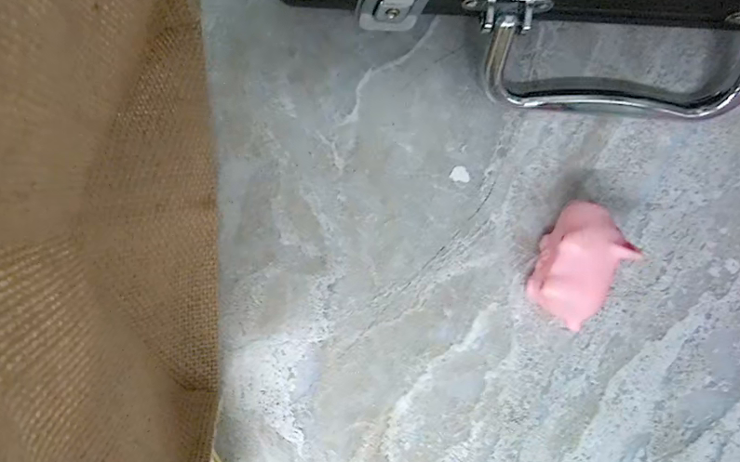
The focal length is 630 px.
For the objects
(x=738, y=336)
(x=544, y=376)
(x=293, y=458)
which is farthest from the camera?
(x=738, y=336)

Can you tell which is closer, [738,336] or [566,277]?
[566,277]

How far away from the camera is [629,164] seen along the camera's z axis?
340mm

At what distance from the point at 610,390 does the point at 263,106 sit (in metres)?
0.199

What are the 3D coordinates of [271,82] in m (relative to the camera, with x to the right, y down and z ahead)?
(-0.048, -0.065, 0.307)

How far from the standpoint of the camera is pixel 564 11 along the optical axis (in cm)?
32.3

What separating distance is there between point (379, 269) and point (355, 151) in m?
0.053

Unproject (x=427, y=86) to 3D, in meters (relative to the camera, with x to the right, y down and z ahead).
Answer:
(0.022, -0.061, 0.324)

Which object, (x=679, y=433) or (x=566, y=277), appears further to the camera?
(x=679, y=433)

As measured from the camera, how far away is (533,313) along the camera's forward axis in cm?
32.1

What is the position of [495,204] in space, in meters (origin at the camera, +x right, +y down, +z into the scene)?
(0.052, -0.009, 0.323)

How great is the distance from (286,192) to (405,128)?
2.41 inches

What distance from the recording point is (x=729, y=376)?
13.25 inches

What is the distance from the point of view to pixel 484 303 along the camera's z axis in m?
0.316

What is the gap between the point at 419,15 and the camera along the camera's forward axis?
0.329m

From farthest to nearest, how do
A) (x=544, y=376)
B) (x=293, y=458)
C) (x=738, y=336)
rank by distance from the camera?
(x=738, y=336) → (x=544, y=376) → (x=293, y=458)

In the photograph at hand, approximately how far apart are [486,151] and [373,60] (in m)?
0.065

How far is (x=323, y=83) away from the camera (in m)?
0.313

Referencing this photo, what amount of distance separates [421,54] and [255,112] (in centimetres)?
8.0

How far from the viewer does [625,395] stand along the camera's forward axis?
1.066ft

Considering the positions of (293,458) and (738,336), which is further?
(738,336)

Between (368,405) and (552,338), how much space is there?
87 millimetres

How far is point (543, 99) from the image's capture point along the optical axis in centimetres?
32.5
